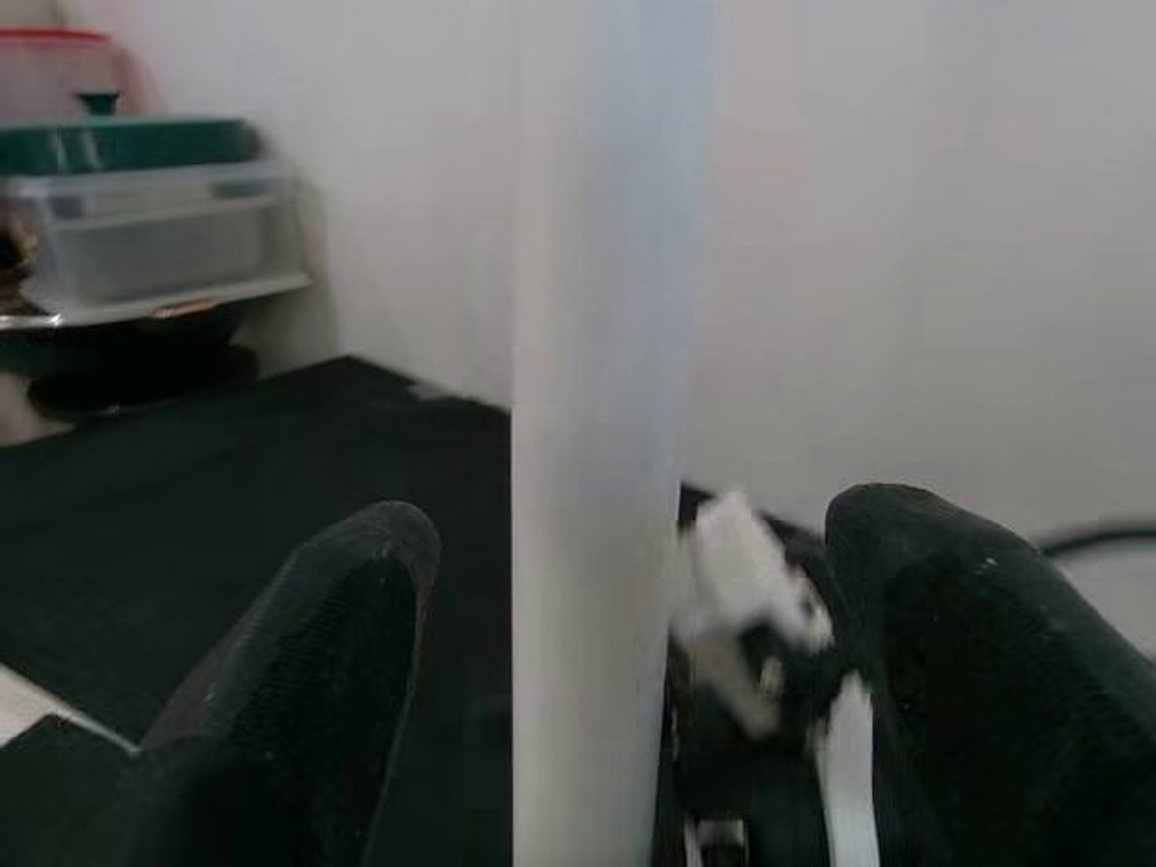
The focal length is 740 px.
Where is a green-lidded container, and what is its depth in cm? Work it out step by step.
Position in the image: (78, 145)
Edge pixels: (127, 117), (130, 171)
Apparent size = sqrt((130 - 127)^2 + (171 - 117)^2) = 54 px
Real size ≈ 5.8 cm
Depth = focal length * real size / apparent size = 740 * 5.8 / 54 = 79.5 cm
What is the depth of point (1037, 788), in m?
0.06
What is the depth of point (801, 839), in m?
0.16
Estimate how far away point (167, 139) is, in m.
0.84
